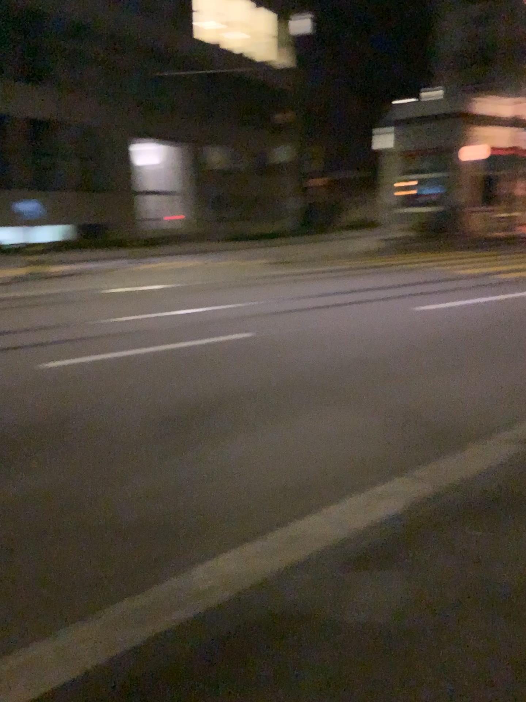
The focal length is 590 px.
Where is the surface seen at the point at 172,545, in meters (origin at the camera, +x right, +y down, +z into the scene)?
(-0.46, 1.05, 3.05)

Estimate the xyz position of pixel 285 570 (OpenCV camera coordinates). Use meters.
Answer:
(0.10, 1.03, 2.68)

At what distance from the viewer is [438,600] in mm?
2398

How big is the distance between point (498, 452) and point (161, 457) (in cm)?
226

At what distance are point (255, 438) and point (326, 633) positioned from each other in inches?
89.8

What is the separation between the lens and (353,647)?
7.14ft

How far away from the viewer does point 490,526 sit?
2.92 metres

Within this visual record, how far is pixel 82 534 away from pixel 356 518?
1469 mm

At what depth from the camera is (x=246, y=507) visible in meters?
3.45

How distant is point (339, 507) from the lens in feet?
10.7

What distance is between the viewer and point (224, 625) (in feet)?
7.59

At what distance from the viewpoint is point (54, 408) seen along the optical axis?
16.2ft

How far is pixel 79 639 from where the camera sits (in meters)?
2.30

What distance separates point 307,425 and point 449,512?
5.60ft

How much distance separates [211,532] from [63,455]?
5.00ft

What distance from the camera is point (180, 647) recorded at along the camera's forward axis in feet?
7.25

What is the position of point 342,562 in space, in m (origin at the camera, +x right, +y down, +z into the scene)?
(0.37, 1.01, 2.71)
